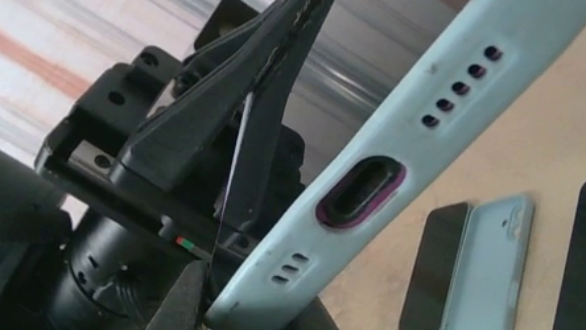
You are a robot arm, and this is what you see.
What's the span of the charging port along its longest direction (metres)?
0.012

